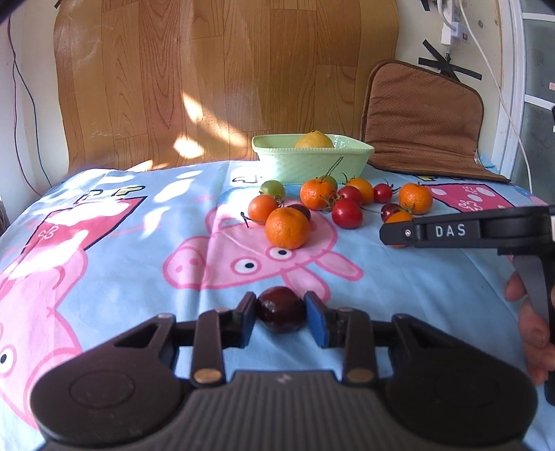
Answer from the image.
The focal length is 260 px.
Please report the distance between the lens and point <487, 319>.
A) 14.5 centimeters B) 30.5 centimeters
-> A
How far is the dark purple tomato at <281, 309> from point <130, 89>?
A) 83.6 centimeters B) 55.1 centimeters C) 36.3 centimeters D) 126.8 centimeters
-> B
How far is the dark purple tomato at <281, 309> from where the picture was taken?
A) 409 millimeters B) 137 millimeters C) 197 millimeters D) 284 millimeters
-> B
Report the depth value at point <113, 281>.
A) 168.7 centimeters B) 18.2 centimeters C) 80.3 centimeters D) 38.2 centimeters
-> B
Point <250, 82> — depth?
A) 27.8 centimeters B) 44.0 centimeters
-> B
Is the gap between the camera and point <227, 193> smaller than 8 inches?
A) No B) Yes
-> A
